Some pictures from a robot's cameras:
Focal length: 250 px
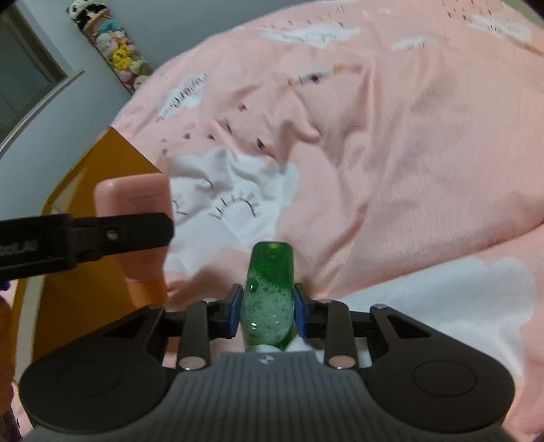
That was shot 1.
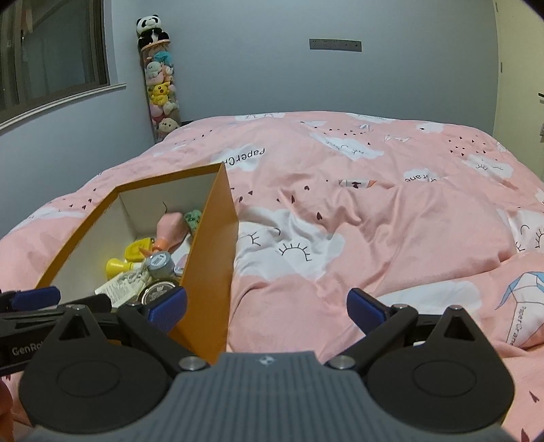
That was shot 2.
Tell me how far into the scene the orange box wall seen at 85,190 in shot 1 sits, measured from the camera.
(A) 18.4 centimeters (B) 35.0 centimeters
A
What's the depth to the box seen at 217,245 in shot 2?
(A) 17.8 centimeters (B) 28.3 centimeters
B
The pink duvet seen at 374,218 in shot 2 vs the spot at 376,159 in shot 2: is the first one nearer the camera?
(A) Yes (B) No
A
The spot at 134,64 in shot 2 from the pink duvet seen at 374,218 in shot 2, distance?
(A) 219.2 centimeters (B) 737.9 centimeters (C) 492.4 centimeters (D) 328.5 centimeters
A
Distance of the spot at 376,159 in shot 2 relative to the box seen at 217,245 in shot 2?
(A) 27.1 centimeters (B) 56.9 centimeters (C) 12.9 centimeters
B
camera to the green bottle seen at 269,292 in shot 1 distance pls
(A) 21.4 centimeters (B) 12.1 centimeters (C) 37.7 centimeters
B
